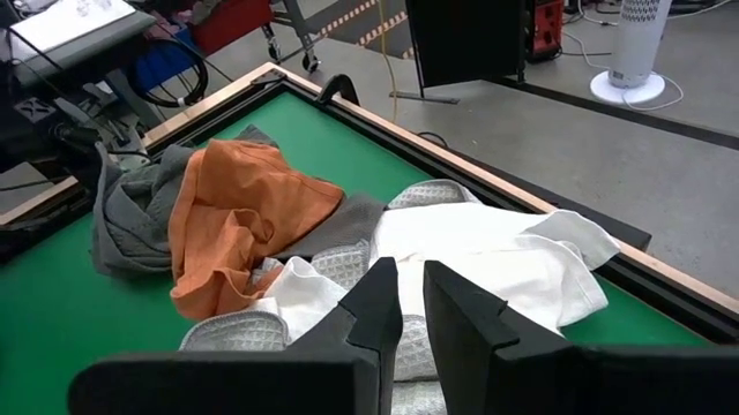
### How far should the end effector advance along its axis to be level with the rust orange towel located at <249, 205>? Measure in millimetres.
roughly 284 mm

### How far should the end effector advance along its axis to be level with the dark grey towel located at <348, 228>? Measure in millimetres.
roughly 246 mm

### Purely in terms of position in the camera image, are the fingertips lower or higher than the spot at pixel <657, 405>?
higher

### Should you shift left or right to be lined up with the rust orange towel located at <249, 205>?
left

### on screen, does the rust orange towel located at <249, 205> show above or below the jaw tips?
above

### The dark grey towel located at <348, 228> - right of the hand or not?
nope

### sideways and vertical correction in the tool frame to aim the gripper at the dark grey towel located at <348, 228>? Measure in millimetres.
left by 37 mm and down by 90 mm

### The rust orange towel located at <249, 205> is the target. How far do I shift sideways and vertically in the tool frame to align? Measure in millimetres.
left by 145 mm and down by 80 mm

